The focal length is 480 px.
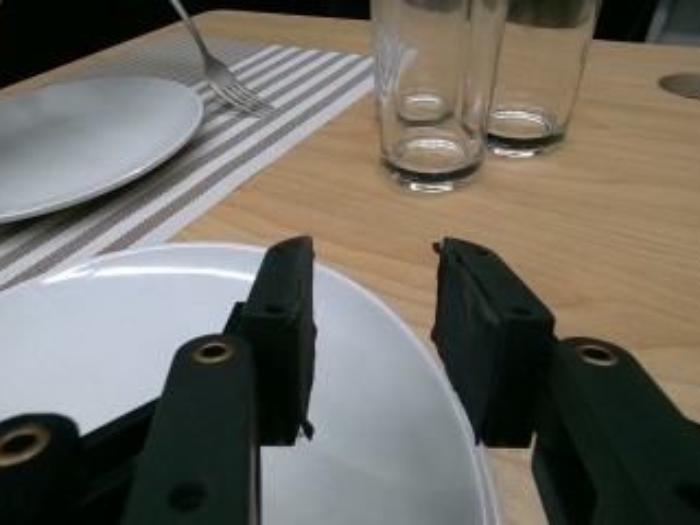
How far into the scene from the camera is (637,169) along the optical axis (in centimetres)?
26.0

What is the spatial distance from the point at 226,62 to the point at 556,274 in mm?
375

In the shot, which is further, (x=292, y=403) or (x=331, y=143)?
(x=331, y=143)

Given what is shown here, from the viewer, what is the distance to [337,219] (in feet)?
0.796

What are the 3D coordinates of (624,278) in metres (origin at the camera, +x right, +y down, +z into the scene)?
(0.113, 0.007, 0.198)

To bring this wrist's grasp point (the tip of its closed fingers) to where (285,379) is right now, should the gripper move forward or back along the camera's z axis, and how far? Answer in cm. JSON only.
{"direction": "back", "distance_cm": 3.6}

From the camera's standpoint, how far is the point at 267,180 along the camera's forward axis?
0.910 feet

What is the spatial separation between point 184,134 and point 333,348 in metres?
0.194

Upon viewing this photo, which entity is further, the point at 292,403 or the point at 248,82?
the point at 248,82

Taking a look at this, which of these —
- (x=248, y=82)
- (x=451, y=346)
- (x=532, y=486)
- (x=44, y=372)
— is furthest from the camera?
(x=248, y=82)

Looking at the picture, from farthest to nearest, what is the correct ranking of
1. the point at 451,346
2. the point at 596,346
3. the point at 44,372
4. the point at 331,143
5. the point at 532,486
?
the point at 331,143 → the point at 44,372 → the point at 532,486 → the point at 451,346 → the point at 596,346

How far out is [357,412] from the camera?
5.80 inches

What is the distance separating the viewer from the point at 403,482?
0.421ft

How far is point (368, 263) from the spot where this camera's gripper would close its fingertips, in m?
0.103

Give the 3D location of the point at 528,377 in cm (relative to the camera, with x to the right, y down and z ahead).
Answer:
(2.8, 1.8, 7.5)

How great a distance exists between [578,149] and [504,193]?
0.068 meters

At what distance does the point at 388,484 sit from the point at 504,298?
0.077m

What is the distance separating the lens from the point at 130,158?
30.0 centimetres

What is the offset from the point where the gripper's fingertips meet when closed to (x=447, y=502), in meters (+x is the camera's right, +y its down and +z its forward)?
(0.018, 0.053, 0.005)

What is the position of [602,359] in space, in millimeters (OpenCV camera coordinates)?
(37, 14, 70)

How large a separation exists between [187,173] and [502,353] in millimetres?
258

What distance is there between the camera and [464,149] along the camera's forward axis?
24.2 cm

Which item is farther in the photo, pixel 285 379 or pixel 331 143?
pixel 331 143

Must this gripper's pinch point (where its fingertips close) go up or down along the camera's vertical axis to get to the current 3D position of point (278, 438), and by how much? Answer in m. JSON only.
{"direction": "down", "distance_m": 0.023}

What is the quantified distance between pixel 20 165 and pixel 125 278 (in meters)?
0.188

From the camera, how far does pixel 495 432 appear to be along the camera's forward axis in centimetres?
8.0

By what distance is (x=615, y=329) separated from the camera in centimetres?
17.8
